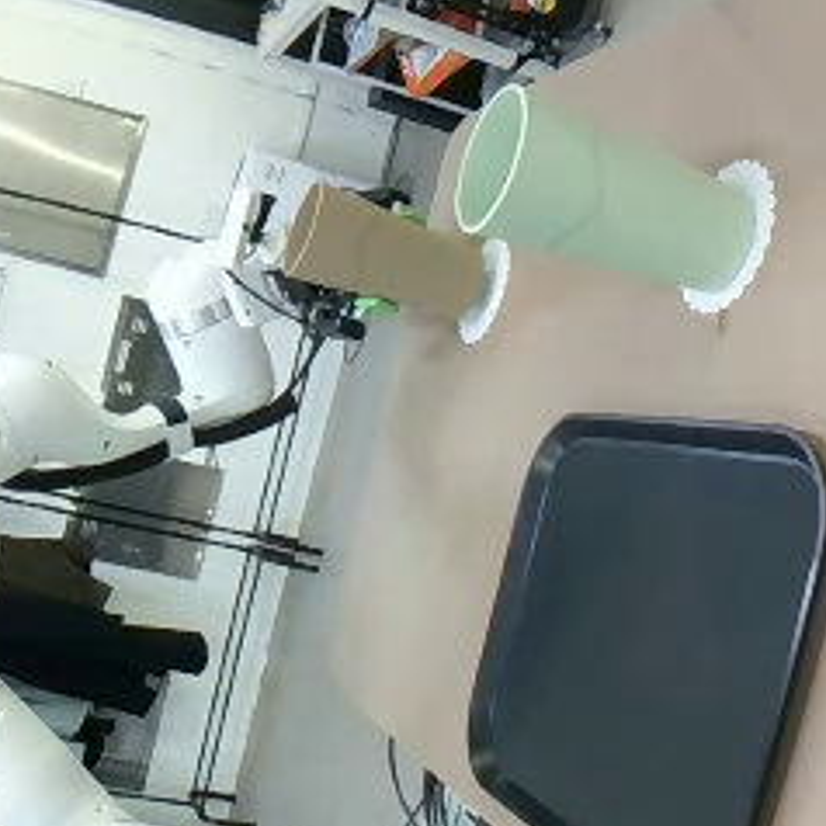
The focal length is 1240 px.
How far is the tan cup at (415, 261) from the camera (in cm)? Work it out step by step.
Real size ≈ 17.2 cm
Endpoints: (293, 227), (484, 281)
Size in pixels = √((484 - 293)² + (281 - 227)²) = 198 px
Distance = focal length · real size / size in pixels = 1240 · 17.2 / 198 = 107.7 cm
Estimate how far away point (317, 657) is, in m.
4.284
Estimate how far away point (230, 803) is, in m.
4.818
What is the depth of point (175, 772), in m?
4.755
